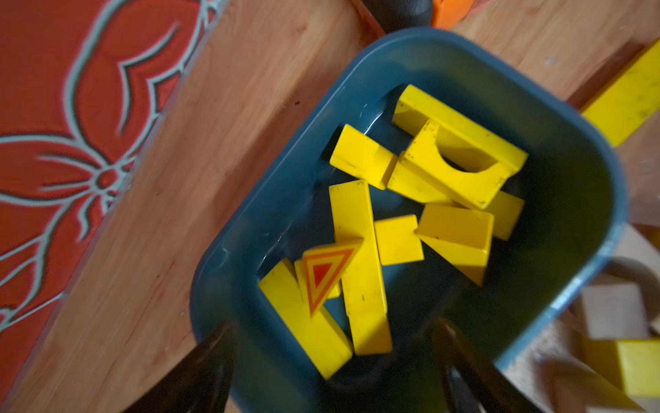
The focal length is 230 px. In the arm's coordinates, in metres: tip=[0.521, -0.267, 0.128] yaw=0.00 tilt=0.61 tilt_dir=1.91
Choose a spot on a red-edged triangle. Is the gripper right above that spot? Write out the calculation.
Red-edged triangle: pixel (324, 275)
Where the gripper would land: (356, 286)
Error right in the image: about -0.016 m
Error up in the image: about 0.012 m
Image right, in the arm's axes = (cos(yaw), sin(yaw)) = (cos(0.00), sin(0.00)) = (1.000, 0.000)
Image up, in the arm's axes = (-sin(yaw), cos(yaw)) = (0.000, 1.000)
Move = error right * image right + error up * image up = -0.016 * (1.000, 0.000) + 0.012 * (0.000, 1.000) = (-0.016, 0.012) m
New position = tip + move = (0.521, -0.267) + (-0.016, 0.012) = (0.505, -0.255) m
Length of the move = sqrt((-0.016)^2 + 0.012^2) = 0.02000 m
Lined up (within 0.02 m)? 0.02000 >= 0.02, so no
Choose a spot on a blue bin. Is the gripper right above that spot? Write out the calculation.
Blue bin: pixel (285, 150)
Where the gripper would land: (356, 286)
Error right in the image: about -0.040 m
Error up in the image: about 0.086 m
Image right, in the arm's axes = (cos(yaw), sin(yaw)) = (cos(0.00), sin(0.00)) = (1.000, 0.000)
Image up, in the arm's axes = (-sin(yaw), cos(yaw)) = (0.000, 1.000)
Move = error right * image right + error up * image up = -0.040 * (1.000, 0.000) + 0.086 * (0.000, 1.000) = (-0.040, 0.086) m
New position = tip + move = (0.521, -0.267) + (-0.040, 0.086) = (0.481, -0.181) m
Length of the move = sqrt((-0.040)^2 + 0.086^2) = 0.095 m
Lined up (within 0.02 m)? 0.095 >= 0.02, so no
